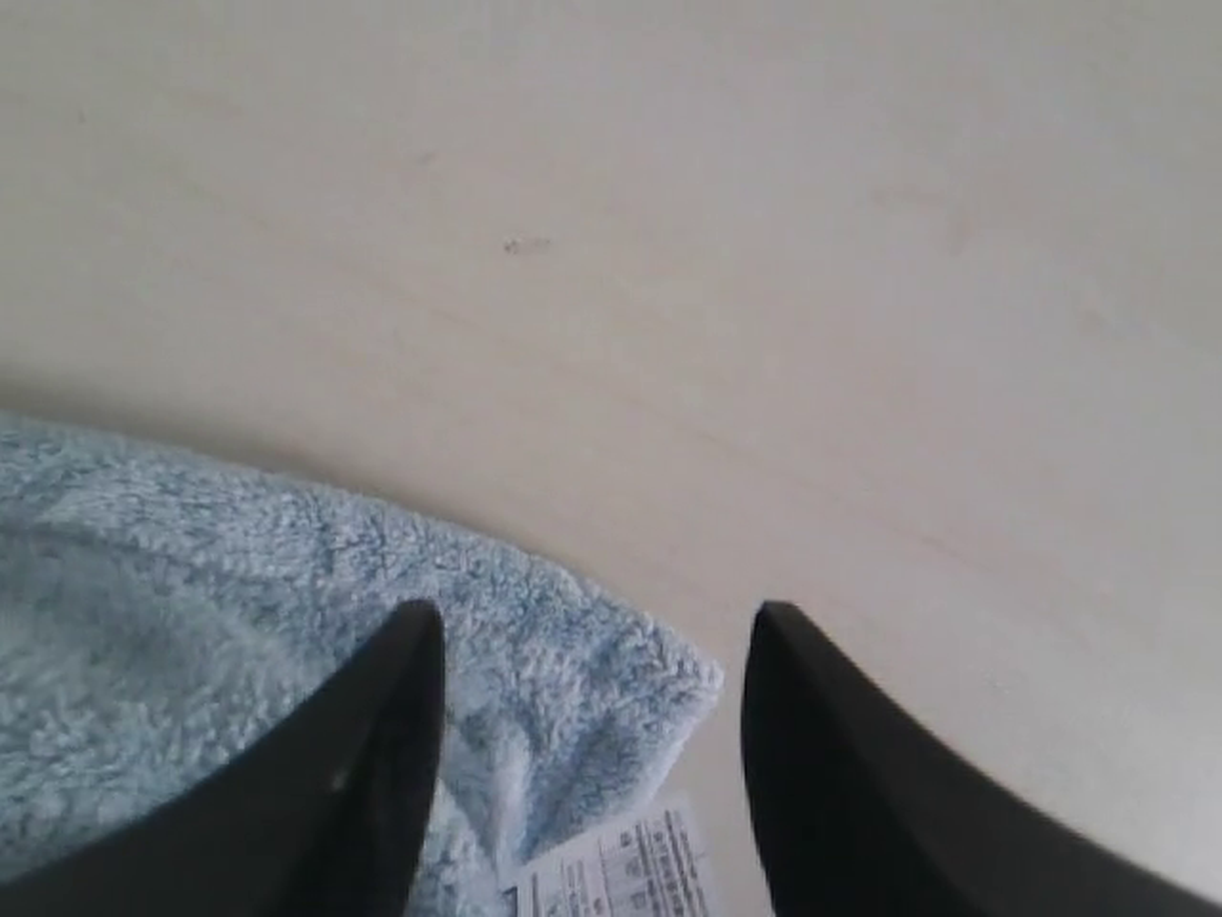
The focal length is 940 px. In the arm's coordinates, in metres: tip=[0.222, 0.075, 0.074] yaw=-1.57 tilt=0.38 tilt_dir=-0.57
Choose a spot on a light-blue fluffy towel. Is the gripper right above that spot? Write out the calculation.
Light-blue fluffy towel: pixel (184, 593)
Going straight down, the gripper lands at: (522, 563)
Gap right in the picture ≈ -0.062 m
Gap up in the picture ≈ -0.003 m
Picture right, in the arm's axes = (cos(yaw), sin(yaw)) = (cos(-1.57), sin(-1.57)) = (0.001, -1.000)
Picture up, in the arm's axes = (-sin(yaw), cos(yaw)) = (1.000, 0.001)
Move = gap right × picture right + gap up × picture up = -0.062 × (0.001, -1.000) + (-0.003) × (1.000, 0.001) = (-0.003, 0.062) m
Target = tip + move = (0.222, 0.075) + (-0.003, 0.062) = (0.219, 0.137) m
Distance to move = √((-0.003)² + 0.062²) = 0.062 m
Lined up (within 0.02 m)? 0.062 ≥ 0.02, so no
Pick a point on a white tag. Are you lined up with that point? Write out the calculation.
White tag: pixel (642, 864)
Going straight down, the gripper lands at: (522, 563)
Gap right in the picture ≈ 0.025 m
Gap up in the picture ≈ -0.060 m
Picture right, in the arm's axes = (cos(yaw), sin(yaw)) = (cos(-1.57), sin(-1.57)) = (0.001, -1.000)
Picture up, in the arm's axes = (-sin(yaw), cos(yaw)) = (1.000, 0.001)
Move = gap right × picture right + gap up × picture up = 0.025 × (0.001, -1.000) + (-0.060) × (1.000, 0.001) = (-0.060, -0.025) m
Target = tip + move = (0.222, 0.075) + (-0.060, -0.025) = (0.162, 0.050) m
Distance to move = √((-0.060)² + (-0.025)²) = 0.065 m
Lined up (within 0.02 m)? 0.065 ≥ 0.02, so no
